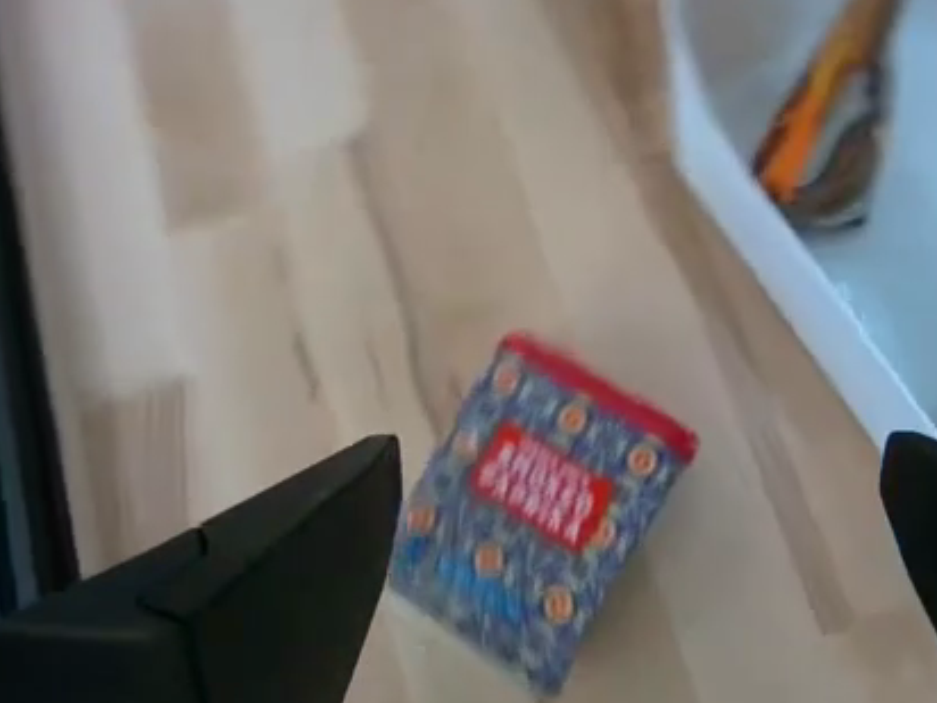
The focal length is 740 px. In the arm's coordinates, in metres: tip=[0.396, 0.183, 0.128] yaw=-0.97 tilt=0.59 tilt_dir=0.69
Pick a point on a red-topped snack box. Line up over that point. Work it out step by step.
Red-topped snack box: at (535, 503)
Where the gripper would land: (636, 485)
Offset right in the image ≈ -0.028 m
Offset up in the image ≈ -0.005 m
Image right, in the arm's axes = (cos(yaw), sin(yaw)) = (cos(-0.97), sin(-0.97)) = (0.565, -0.825)
Image up, in the arm's axes = (-sin(yaw), cos(yaw)) = (0.825, 0.565)
Move = offset right * image right + offset up * image up = -0.028 * (0.565, -0.825) + (-0.005) * (0.825, 0.565) = (-0.020, 0.020) m
Target = tip + move = (0.396, 0.183) + (-0.020, 0.020) = (0.376, 0.203) m
Distance to move = sqrt((-0.020)^2 + 0.020^2) = 0.028 m
Lined up before the move (within 0.02 m)? 0.028 >= 0.02, so no
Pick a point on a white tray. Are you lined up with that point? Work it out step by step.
White tray: at (799, 280)
Where the gripper would land: (636, 485)
Offset right in the image ≈ 0.049 m
Offset up in the image ≈ 0.059 m
Image right, in the arm's axes = (cos(yaw), sin(yaw)) = (cos(-0.97), sin(-0.97)) = (0.565, -0.825)
Image up, in the arm's axes = (-sin(yaw), cos(yaw)) = (0.825, 0.565)
Move = offset right * image right + offset up * image up = 0.049 * (0.565, -0.825) + 0.059 * (0.825, 0.565) = (0.076, -0.007) m
Target = tip + move = (0.396, 0.183) + (0.076, -0.007) = (0.472, 0.176) m
Distance to move = sqrt(0.076^2 + (-0.007)^2) = 0.076 m
Lined up (within 0.02 m)? 0.076 >= 0.02, so no
